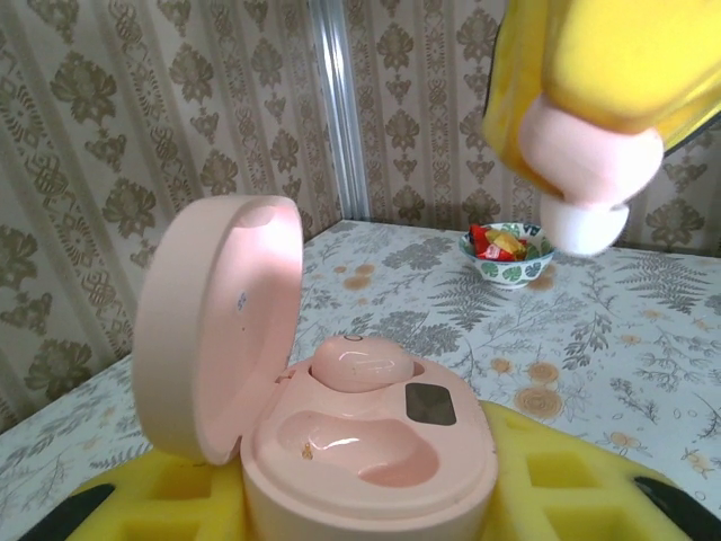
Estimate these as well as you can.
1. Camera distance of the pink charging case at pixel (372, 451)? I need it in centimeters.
6.7 cm
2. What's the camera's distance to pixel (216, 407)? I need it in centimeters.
6.1 cm
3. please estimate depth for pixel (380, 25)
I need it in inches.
28.2 in
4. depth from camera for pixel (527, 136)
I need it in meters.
0.071 m
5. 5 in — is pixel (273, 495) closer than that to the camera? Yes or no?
yes
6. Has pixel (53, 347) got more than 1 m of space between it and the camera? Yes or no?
no
